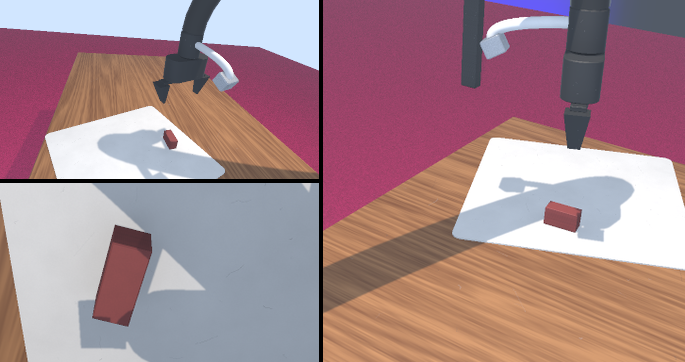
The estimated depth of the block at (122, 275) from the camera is 8.7 in.
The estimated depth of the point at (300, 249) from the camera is 9.9 in.
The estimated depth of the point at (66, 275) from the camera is 9.8 in.
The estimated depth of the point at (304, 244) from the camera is 9.8 in.
